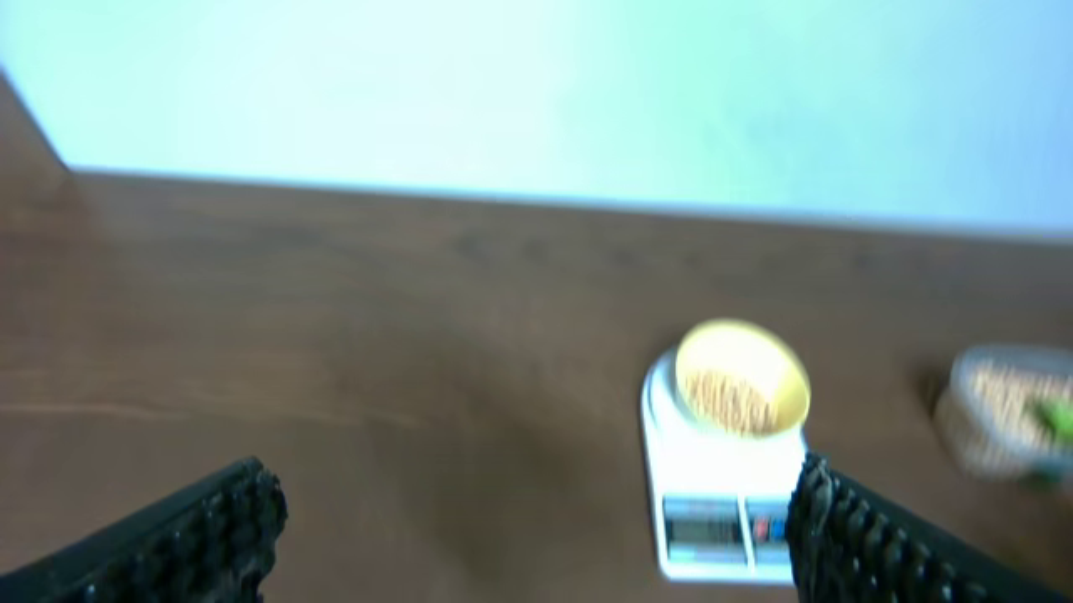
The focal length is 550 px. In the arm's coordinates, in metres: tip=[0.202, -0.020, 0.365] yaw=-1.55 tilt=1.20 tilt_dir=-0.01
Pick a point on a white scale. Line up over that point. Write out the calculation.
White scale: at (721, 476)
Going straight down, the gripper lands: below the image
Gap right in the image: about 0.195 m
Gap up in the image: about 0.170 m
Image right, in the arm's axes = (cos(yaw), sin(yaw)) = (cos(-1.55), sin(-1.55)) = (0.021, -1.000)
Image up, in the arm's axes = (-sin(yaw), cos(yaw)) = (1.000, 0.021)
Move = gap right * image right + gap up * image up = 0.195 * (0.021, -1.000) + 0.170 * (1.000, 0.021) = (0.174, -0.191) m
Goal = tip + move = (0.202, -0.020) + (0.174, -0.191) = (0.376, -0.211) m
Distance to move = sqrt(0.174^2 + (-0.191)^2) = 0.258 m
Lined up to begin with (within 0.02 m)? 0.258 >= 0.02, so no
